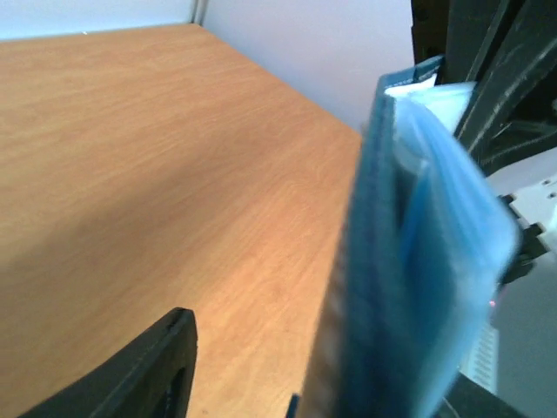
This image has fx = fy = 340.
1. In this picture, how far from the camera is the spot at pixel <553, 280>, in centimetres? Number only.
60.8
2. how far apart the spot at pixel <51, 250> and the spot at pixel <361, 30>
Report lengths in centimetres. Number only.
64.7
3. From where this photo was taken, how far away is the spot at pixel <512, 33>, in centimetres? Number only.
11.3
